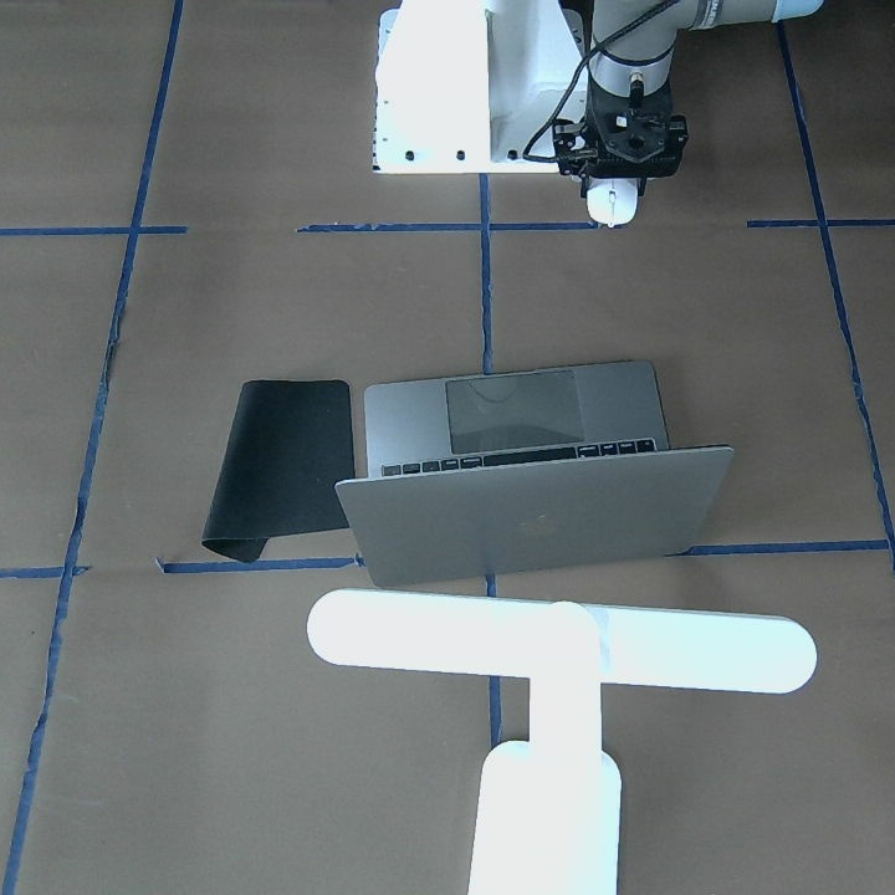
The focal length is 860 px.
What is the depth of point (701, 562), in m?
0.84
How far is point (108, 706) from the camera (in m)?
0.76
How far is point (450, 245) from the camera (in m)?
0.98
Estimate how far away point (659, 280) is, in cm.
97.5
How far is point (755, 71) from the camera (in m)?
1.12
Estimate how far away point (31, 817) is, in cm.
72.5
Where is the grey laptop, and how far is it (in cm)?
(521, 475), 65.2 cm
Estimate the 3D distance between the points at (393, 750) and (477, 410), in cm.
33.9
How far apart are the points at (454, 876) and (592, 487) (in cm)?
35.1
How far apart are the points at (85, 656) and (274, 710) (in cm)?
18.1
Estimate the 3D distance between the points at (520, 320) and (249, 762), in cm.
51.7
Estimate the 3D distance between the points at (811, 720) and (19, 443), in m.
0.81
